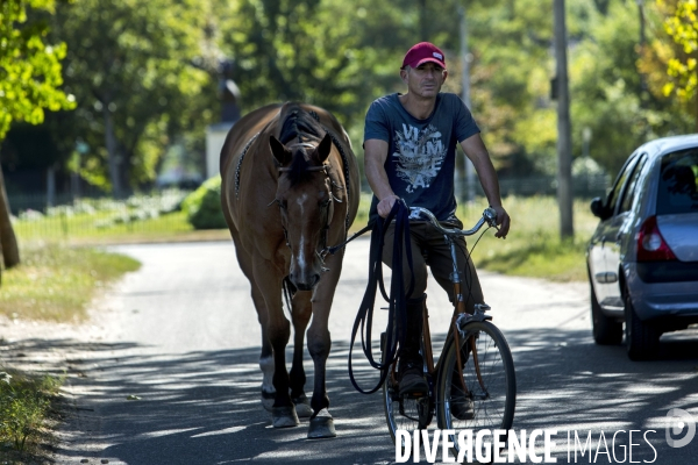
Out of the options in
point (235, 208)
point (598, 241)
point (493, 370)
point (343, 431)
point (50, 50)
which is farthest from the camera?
point (50, 50)

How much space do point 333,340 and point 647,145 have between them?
15.9 ft

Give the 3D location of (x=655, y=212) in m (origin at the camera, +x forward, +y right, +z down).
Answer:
(19.14, 2.27, -0.15)

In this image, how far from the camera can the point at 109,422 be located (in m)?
16.4

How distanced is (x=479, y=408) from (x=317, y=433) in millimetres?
2794

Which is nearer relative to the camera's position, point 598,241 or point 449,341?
point 449,341

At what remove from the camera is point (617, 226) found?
20937 millimetres

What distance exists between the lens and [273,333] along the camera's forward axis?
53.5 feet

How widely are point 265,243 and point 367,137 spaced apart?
2650mm

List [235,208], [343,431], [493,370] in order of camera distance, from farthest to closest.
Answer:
[235,208], [343,431], [493,370]

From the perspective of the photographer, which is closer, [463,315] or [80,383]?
[463,315]

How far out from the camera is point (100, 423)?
16.4 meters

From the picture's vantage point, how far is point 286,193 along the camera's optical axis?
13.5 m

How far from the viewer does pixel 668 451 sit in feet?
41.8

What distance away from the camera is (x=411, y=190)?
43.9 ft

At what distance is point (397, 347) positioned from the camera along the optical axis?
43.7 feet

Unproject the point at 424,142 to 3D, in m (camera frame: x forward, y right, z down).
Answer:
(13.34, 0.39, -0.46)

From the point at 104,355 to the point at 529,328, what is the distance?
4310 mm

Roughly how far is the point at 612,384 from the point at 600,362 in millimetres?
2521

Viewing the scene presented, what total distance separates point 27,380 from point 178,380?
69.4 inches

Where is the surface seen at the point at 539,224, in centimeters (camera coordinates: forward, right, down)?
(5344, 393, -16)

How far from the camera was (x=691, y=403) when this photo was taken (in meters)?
15.4

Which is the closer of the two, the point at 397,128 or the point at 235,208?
the point at 397,128
